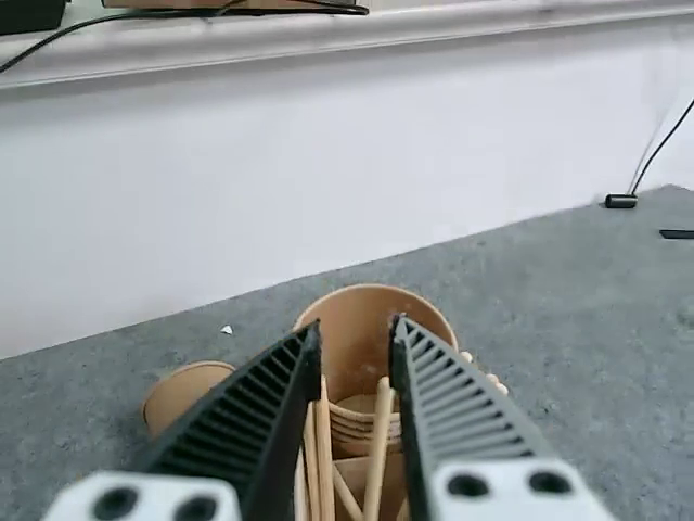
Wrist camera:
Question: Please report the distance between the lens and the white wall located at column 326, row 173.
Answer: Approximately 474 mm

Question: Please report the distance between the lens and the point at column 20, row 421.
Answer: Approximately 394 mm

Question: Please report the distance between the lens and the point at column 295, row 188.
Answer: Approximately 470 mm

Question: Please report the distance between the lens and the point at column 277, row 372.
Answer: Approximately 112 mm

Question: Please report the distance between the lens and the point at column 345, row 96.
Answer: Approximately 439 mm

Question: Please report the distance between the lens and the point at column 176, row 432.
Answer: Approximately 89 mm

